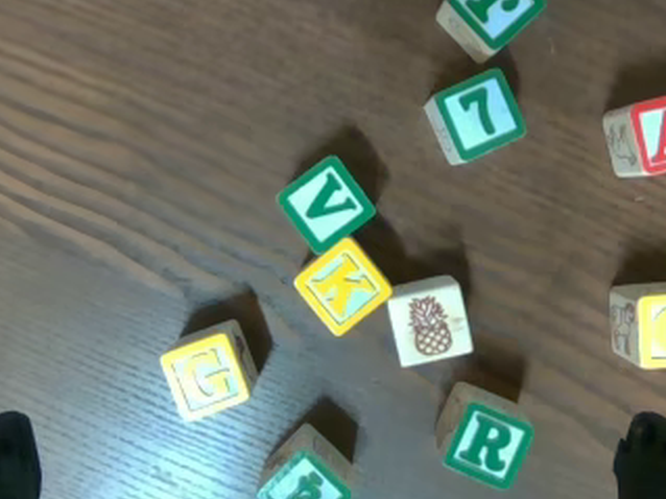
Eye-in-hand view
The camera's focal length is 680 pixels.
Taking depth into account, what's the distance between the point at (x=573, y=15) and the point at (x=72, y=420)? About 11.5 inches
Would you say the point at (x=274, y=303) sits under 6 inches away from the camera? True or false? False
Next, the distance between the point at (x=360, y=222) and the point at (x=274, y=303). About 2.4 inches
The point at (x=426, y=176) — depth? About 11.9 inches
depth of the point at (x=573, y=15) About 11.7 inches
